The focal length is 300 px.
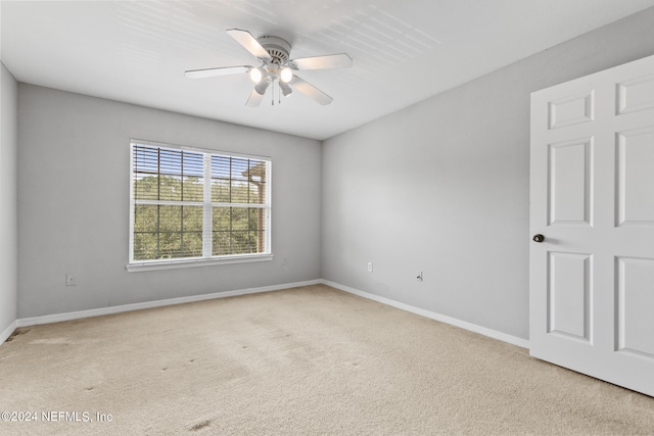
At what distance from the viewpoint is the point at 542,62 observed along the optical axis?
2463 mm

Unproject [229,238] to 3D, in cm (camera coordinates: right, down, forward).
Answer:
(-140, 29, 434)

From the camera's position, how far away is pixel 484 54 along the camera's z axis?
2.51m

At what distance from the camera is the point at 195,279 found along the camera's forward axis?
4.00 metres

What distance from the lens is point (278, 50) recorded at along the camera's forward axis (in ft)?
7.43

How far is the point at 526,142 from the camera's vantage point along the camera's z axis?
8.38ft

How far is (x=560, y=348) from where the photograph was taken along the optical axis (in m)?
2.18

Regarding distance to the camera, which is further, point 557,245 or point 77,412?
point 557,245

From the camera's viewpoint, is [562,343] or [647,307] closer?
[647,307]

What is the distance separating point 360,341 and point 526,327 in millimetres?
1391

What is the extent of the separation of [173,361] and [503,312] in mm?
2762

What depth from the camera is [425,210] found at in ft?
11.2

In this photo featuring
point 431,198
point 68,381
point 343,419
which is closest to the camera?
point 343,419

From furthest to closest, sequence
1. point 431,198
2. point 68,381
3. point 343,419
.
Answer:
point 431,198 > point 68,381 > point 343,419

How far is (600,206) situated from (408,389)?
1758 millimetres

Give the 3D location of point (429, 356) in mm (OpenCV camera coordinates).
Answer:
(802, 1085, 2367)

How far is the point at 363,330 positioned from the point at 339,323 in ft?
0.99

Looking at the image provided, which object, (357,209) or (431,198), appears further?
(357,209)

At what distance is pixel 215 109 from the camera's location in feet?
12.4

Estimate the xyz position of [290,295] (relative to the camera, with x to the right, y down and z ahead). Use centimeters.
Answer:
(-51, 110, 429)

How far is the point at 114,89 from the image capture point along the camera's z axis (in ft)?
10.5

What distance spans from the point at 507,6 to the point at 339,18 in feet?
3.54

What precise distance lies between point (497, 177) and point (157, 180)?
150 inches
